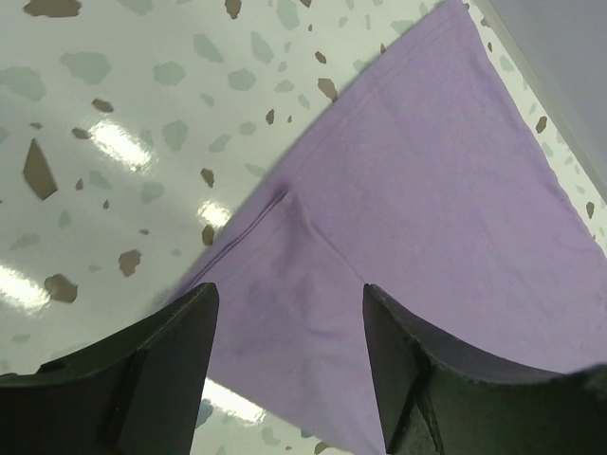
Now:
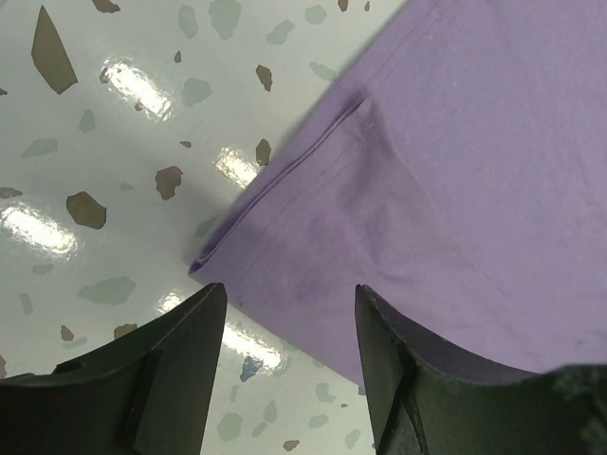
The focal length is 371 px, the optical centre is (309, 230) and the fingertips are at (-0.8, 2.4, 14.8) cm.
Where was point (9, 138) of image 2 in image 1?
[1, 235]
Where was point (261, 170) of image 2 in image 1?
[206, 249]
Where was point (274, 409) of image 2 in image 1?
[224, 453]
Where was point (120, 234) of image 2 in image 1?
[88, 306]
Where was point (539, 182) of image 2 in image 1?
[449, 244]
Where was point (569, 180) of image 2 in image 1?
[476, 241]
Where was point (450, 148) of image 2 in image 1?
[367, 222]
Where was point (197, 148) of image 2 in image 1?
[153, 234]
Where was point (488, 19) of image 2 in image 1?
[390, 122]
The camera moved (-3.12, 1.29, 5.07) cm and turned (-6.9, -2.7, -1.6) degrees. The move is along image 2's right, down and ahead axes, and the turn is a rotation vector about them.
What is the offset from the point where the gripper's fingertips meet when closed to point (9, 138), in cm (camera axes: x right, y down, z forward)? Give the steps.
In image 1: (1, 235)
Lens distortion: small
Corrected for the turn = (1, 235) rotated by (6.9, 2.7, 1.6) degrees = (28, 183)
Shift in y = 183 - 138 = 45 px
Pixels from centre = 183 - 230 = -47 px
Depth = (focal length * move down - pixels from centre * move ahead) / shift = (371 * 1.29 - (-47) * 5.07) / 45 = (478.59 - (-238.29)) / 45 = 716.88 / 45 = 15.9 cm
Right of the camera ≈ -13.0 cm
Down from the camera ≈ -4.0 cm
From the fingertips = (right, down, depth) - fingertips = (-13.0, -4.0, 15.9) - (-0.8, 2.4, 14.8) = (-12.2, -6.4, 1.1) cm
Between the fingers? no
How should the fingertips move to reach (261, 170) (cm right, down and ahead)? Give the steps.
In image 1: (206, 249)
Lens distortion: small
Corrected for the turn = (206, 249) rotated by (6.9, 2.7, 1.6) degrees = (225, 202)
Shift in x = 225 - 261 = -36 px
Pixels from centre = 225 - 309 = -84 px
Depth = (focal length * move right - pixels from centre * move ahead) / shift = (371 * (-3.12) - (-84) * 5.07) / (-36) = (-1157.52 - (-425.88)) / (-36) = -731.64 / (-36) = 20.3 cm
Right of the camera = (x - centre x) * depth / focal length = (261 - 309) * 20.3 / 371 = -2.6 cm
Down from the camera = (y - centre y) * depth / focal length = (170 - 230) * 20.3 / 371 = -3.3 cm
From the fingertips = (right, down, depth) - fingertips = (-2.6, -3.3, 20.3) - (-0.8, 2.4, 14.8) = (-1.8, -5.7, 5.5) cm
Between the fingers? no
